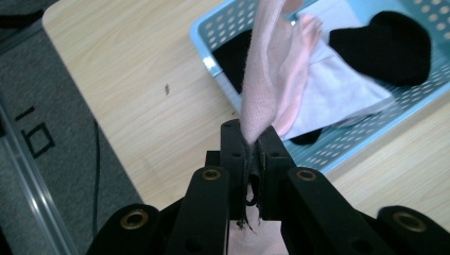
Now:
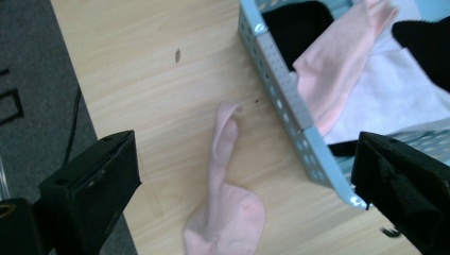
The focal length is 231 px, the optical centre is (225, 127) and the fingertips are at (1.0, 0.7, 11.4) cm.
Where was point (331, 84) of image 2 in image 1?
[282, 94]
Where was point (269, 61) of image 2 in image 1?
[223, 88]
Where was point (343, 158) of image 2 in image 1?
[307, 146]
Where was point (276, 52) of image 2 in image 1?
[226, 82]
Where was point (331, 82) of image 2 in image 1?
[282, 92]
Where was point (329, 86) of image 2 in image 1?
[281, 95]
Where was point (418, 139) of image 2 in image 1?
[361, 122]
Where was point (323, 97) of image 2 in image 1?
[277, 104]
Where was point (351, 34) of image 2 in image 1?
[291, 53]
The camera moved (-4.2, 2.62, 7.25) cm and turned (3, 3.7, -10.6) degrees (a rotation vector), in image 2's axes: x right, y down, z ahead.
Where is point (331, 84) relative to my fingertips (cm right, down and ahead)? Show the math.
Same point in image 1: (282, 94)
Lens distortion: small
With the camera's turn undone = (282, 94) rotated by (-3, -3.7, 10.6) degrees = (270, 116)
Disparity in x = 270 - 331 = -61 px
Pixels from centre = 270 - 225 = 45 px
Depth = (focal length * move right - pixels from centre * move ahead) / disparity = (231 * (-4.2) - 45 * 7.25) / (-61) = (-970.2 - 326.25) / (-61) = -1296.45 / (-61) = 21.3 cm
Right of the camera = (x - centre x) * depth / focal length = (331 - 225) * 21.3 / 231 = 9.8 cm
Down from the camera = (y - centre y) * depth / focal length = (84 - 127) * 21.3 / 231 = -4.0 cm
Offset = (right, down, depth) - fingertips = (9.8, -4.0, 21.3) - (1.0, 0.7, 11.4) = (8.8, -4.7, 9.9) cm
Would closing now pinch that exact spot? no
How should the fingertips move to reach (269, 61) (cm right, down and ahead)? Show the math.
Same point in image 1: (223, 88)
Lens distortion: small
With the camera's turn undone = (223, 88) rotated by (-3, -3.7, 10.6) degrees = (214, 99)
Disparity in x = 214 - 269 = -55 px
Pixels from centre = 214 - 225 = -11 px
Depth = (focal length * move right - pixels from centre * move ahead) / disparity = (231 * (-4.2) - (-11) * 7.25) / (-55) = (-970.2 - (-79.75)) / (-55) = -890.45 / (-55) = 16.2 cm
Right of the camera = (x - centre x) * depth / focal length = (269 - 225) * 16.2 / 231 = 3.1 cm
Down from the camera = (y - centre y) * depth / focal length = (61 - 127) * 16.2 / 231 = -4.6 cm
Offset = (right, down, depth) - fingertips = (3.1, -4.6, 16.2) - (1.0, 0.7, 11.4) = (2.1, -5.3, 4.8) cm
Would closing now pinch that exact spot? no
